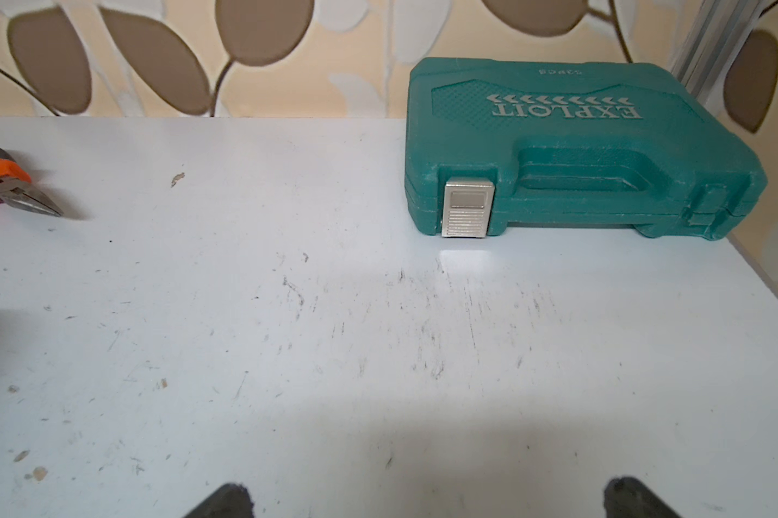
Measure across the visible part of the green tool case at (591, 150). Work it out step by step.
Physical size ≈ 24.7 cm
Edges: (406, 145), (755, 155)
Size in pixels = sqrt((755 - 406)^2 + (155 - 145)^2) = 349 px
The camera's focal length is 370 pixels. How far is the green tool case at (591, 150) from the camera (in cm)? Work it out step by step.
Distance = focal length * physical size / size in pixels = 370 * 24.7 / 349 = 26.2 cm
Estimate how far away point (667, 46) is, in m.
0.371
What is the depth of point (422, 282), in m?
0.245
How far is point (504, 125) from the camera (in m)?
0.272
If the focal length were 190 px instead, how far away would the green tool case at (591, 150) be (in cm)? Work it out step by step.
Distance = focal length * physical size / size in pixels = 190 * 24.7 / 349 = 13.4 cm
